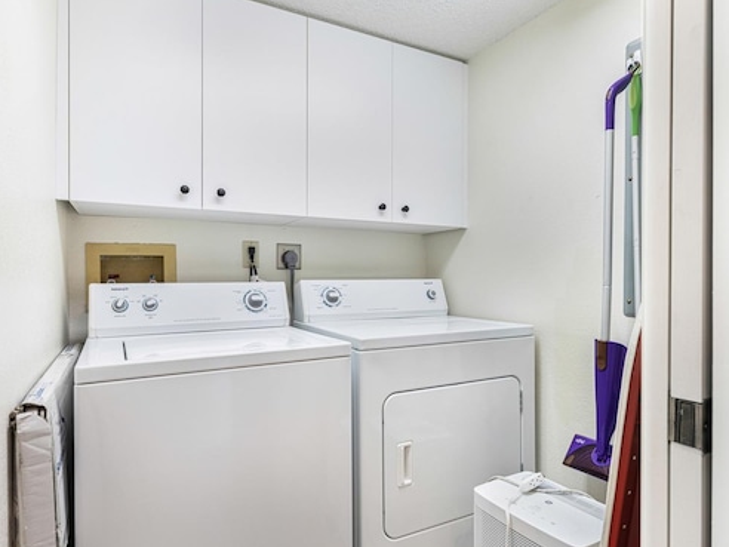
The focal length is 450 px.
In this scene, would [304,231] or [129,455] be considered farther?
[304,231]

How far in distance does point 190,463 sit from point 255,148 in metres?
1.16

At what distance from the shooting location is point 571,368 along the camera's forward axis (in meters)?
1.75

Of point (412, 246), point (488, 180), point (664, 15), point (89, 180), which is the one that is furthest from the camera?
point (412, 246)

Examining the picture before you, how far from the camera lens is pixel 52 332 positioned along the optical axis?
55.6 inches

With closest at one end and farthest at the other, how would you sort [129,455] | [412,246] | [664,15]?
1. [664,15]
2. [129,455]
3. [412,246]

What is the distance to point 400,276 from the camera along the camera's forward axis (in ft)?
8.18

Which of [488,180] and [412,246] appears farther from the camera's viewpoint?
[412,246]

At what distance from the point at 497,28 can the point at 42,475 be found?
88.4 inches

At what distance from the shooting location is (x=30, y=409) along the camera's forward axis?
0.88 m

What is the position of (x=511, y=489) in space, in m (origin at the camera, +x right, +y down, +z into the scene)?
(0.48, 0.70, 1.42)

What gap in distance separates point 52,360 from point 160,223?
73 centimetres

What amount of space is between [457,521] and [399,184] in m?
1.42

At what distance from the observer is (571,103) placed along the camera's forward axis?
178cm

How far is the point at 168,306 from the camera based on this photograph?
5.70 feet

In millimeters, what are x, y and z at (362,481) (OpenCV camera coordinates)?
(-7, 675, 1426)

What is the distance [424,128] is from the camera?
7.10 ft

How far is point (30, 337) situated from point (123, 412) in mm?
285

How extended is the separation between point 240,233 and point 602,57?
1.62 m

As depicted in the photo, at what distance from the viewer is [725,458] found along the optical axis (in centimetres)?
59

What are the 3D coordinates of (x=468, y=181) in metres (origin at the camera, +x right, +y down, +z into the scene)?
(0.53, -0.46, 2.26)

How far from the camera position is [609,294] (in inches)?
60.2
